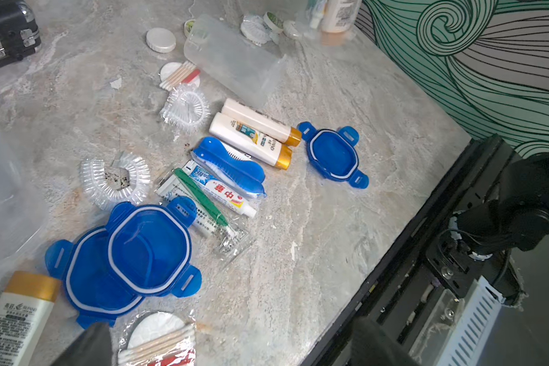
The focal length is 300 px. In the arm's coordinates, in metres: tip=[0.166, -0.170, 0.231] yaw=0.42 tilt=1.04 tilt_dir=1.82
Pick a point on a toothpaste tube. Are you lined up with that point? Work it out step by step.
Toothpaste tube: at (220, 191)
Going straight down, the gripper lands at: (163, 347)
Error right in the image: about 0.050 m
Error up in the image: about 0.153 m
Image right, in the arm's axes = (cos(yaw), sin(yaw)) = (cos(0.42), sin(0.42)) = (0.913, 0.408)
Image up, in the arm's axes = (-sin(yaw), cos(yaw)) = (-0.408, 0.913)
Move = error right * image right + error up * image up = 0.050 * (0.913, 0.408) + 0.153 * (-0.408, 0.913) = (-0.017, 0.160) m
Target = tip + move = (0.166, -0.170) + (-0.017, 0.160) = (0.149, -0.010) m
Distance to move = sqrt((-0.017)^2 + 0.160^2) = 0.161 m
Lined up (within 0.02 m)? 0.161 >= 0.02, so no
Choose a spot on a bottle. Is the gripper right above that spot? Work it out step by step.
Bottle: at (250, 140)
Going straight down, the gripper lands at: (163, 347)
Error right in the image: about 0.088 m
Error up in the image: about 0.226 m
Image right, in the arm's axes = (cos(yaw), sin(yaw)) = (cos(0.42), sin(0.42)) = (0.913, 0.408)
Image up, in the arm's axes = (-sin(yaw), cos(yaw)) = (-0.408, 0.913)
Move = error right * image right + error up * image up = 0.088 * (0.913, 0.408) + 0.226 * (-0.408, 0.913) = (-0.012, 0.242) m
Target = tip + move = (0.166, -0.170) + (-0.012, 0.242) = (0.154, 0.072) m
Distance to move = sqrt((-0.012)^2 + 0.242^2) = 0.242 m
Lined up (within 0.02 m)? 0.242 >= 0.02, so no
